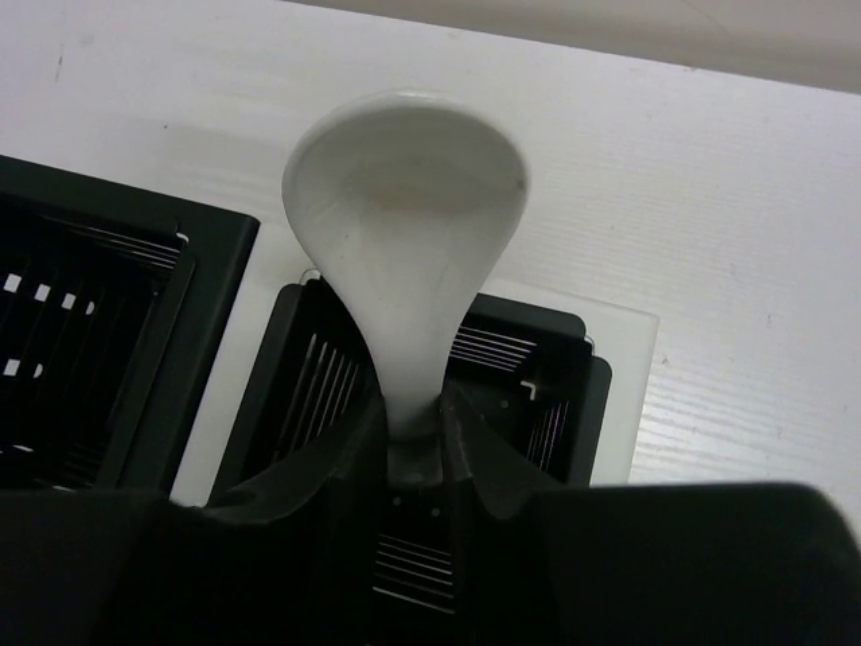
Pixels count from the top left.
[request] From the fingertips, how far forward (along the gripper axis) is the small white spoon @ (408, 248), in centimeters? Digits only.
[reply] 1.3
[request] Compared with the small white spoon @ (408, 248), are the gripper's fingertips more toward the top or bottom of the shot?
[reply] bottom
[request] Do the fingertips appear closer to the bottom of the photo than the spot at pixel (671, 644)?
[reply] no
